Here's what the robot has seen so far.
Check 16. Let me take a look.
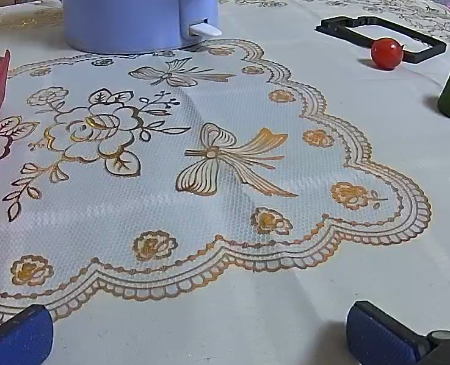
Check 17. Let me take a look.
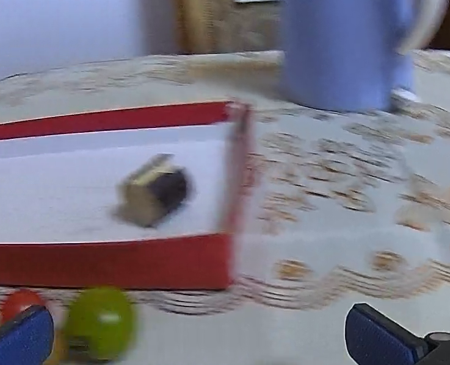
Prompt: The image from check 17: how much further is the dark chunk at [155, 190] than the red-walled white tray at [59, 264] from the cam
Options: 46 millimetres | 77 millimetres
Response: 46 millimetres

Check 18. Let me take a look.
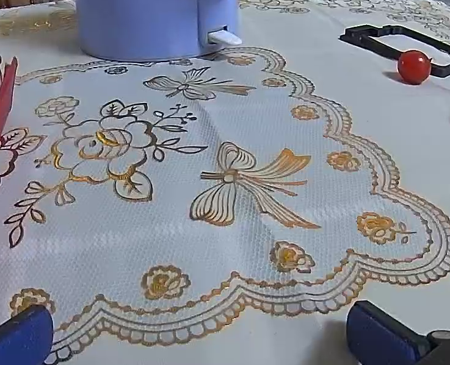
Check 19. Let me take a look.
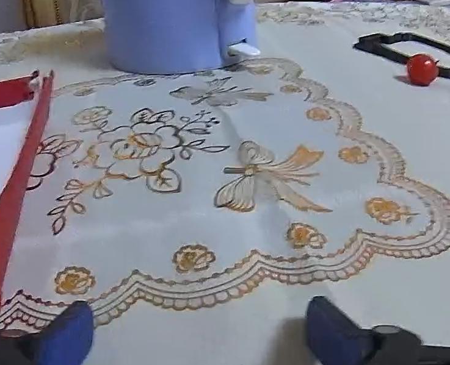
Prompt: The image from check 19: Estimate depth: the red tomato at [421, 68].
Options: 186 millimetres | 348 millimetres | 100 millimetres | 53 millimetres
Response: 348 millimetres

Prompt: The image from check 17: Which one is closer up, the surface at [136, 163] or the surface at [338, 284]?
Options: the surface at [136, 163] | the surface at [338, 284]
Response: the surface at [338, 284]

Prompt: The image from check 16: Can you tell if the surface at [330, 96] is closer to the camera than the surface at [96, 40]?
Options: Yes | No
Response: Yes

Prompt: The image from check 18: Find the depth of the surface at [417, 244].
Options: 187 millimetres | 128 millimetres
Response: 187 millimetres

